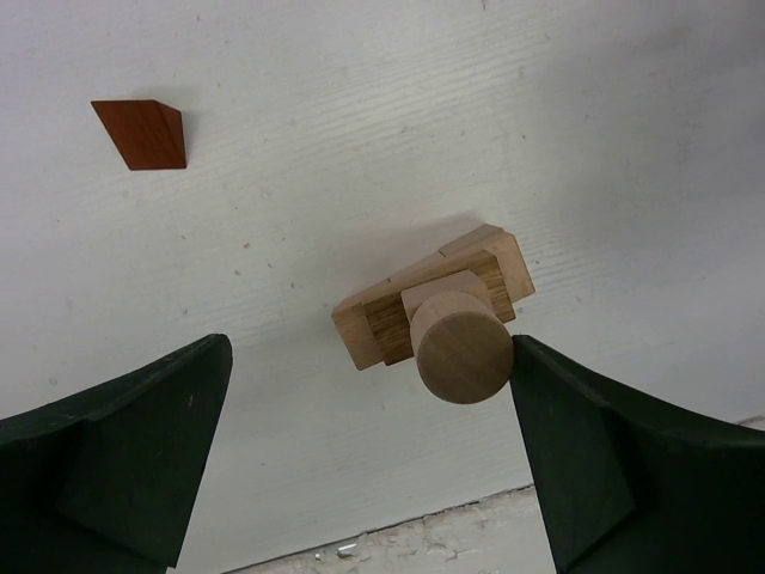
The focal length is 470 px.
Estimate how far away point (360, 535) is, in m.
0.283
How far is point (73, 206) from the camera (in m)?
0.239
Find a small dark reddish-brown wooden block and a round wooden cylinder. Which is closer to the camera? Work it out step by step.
Small dark reddish-brown wooden block: pixel (145, 128), depth ≈ 21.7 cm
Round wooden cylinder: pixel (460, 341), depth ≈ 13.6 cm
Compare the depths: 13.6 < 21.7
Answer: round wooden cylinder
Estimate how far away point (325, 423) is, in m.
0.268
